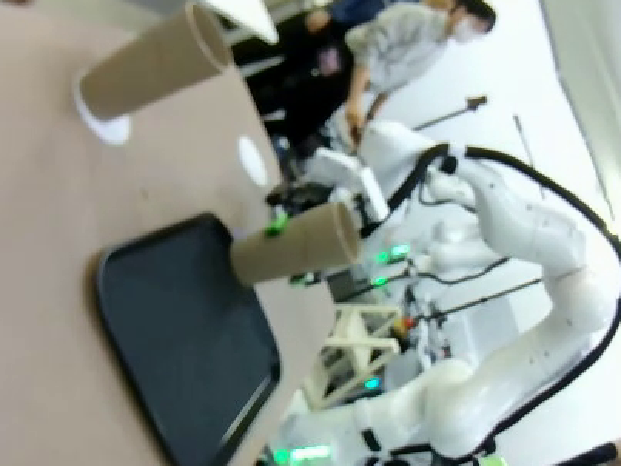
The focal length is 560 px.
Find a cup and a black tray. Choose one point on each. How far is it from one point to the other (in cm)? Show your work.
Cup: pixel (321, 238), depth ≈ 70.8 cm
Black tray: pixel (190, 337), depth ≈ 64.6 cm
Difference in the image plane ≈ 19.7 cm
Depth difference = 70.8 − 64.6 = 6.2 cm
Total distance = √(difference in the image plane² + depth difference²) = √(19.7² + 6.2²) = 20.7 cm
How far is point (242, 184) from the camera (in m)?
0.960
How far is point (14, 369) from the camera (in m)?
0.397
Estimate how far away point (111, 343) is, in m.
0.515
